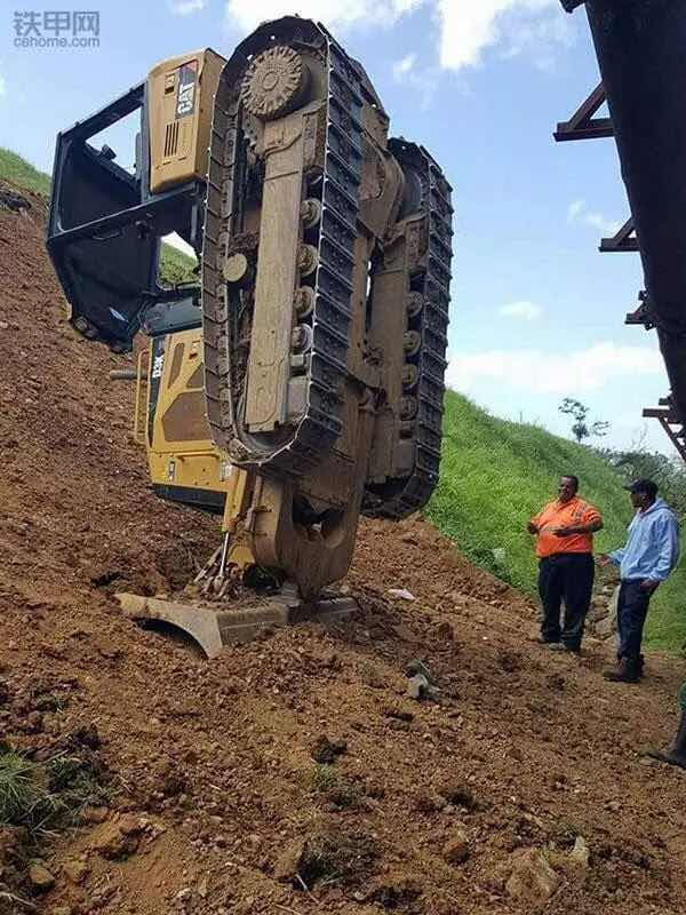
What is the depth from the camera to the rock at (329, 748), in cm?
361.3
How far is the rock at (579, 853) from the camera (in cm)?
318.2
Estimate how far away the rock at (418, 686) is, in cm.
455.1
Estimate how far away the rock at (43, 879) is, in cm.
247.3
